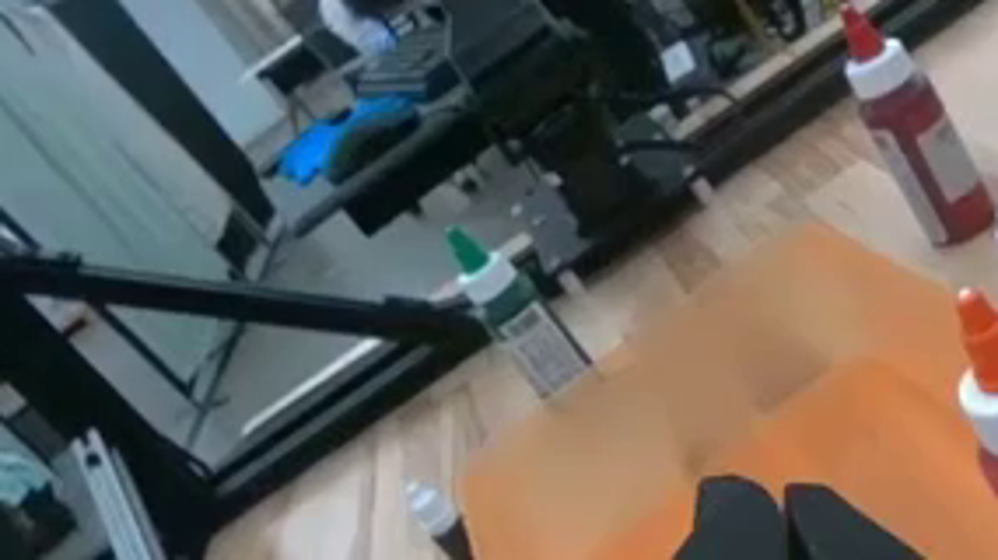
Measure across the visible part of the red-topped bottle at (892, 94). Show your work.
Actual size ≈ 11.7 cm
Edges: (847, 10), (967, 235)
Size in pixels = sqrt((967 - 847)^2 + (235 - 10)^2) = 255 px
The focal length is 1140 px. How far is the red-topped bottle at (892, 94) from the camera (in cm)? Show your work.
Depth = focal length * actual size / size in pixels = 1140 * 11.7 / 255 = 52.3 cm
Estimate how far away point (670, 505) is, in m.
0.497
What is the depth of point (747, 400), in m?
0.510
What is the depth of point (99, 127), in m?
4.386
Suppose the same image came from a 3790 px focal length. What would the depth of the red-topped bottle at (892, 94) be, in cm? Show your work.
Depth = focal length * actual size / size in pixels = 3790 * 11.7 / 255 = 173.9 cm
